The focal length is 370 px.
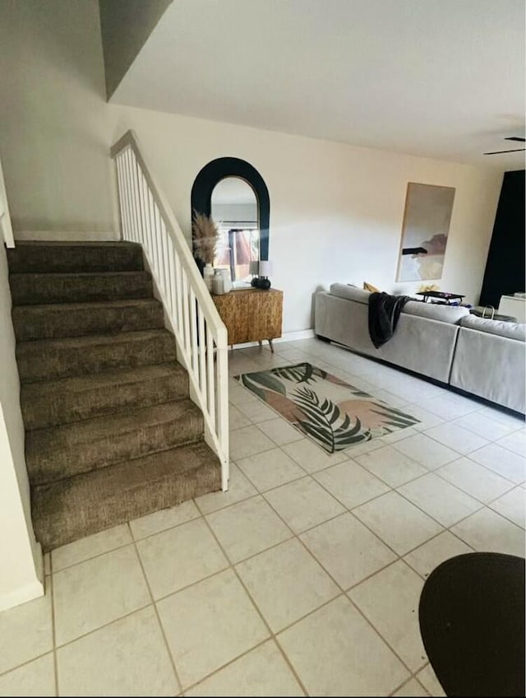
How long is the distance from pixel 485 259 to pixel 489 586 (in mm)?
6881

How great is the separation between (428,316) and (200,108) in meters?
2.92

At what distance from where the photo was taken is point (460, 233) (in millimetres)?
6336

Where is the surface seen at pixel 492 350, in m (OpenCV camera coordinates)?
(1.94, 0.01, 3.10)

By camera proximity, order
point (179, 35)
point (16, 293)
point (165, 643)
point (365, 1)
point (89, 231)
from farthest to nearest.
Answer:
point (89, 231), point (16, 293), point (179, 35), point (365, 1), point (165, 643)

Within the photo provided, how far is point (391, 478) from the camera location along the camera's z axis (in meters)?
2.25

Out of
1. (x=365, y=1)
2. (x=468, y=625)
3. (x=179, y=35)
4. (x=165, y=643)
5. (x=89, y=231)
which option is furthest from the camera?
(x=89, y=231)

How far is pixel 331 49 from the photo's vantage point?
7.09ft

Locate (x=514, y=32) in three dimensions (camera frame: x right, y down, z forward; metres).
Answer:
(1.32, -1.66, 1.93)

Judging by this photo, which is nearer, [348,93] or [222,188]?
[348,93]

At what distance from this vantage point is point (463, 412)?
3.17m

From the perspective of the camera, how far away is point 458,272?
6.59 m

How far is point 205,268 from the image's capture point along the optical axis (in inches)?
155

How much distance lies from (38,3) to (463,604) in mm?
4803

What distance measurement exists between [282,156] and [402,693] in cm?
470

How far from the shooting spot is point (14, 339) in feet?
7.10

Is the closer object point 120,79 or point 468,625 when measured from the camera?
point 468,625

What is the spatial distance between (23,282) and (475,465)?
326 cm

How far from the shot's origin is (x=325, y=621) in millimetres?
1391

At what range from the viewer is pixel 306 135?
431cm

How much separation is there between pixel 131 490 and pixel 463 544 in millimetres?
1650

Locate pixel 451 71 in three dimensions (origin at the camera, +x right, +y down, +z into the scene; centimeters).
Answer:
(123, -181, 240)

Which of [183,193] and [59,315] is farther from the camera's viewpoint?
[183,193]
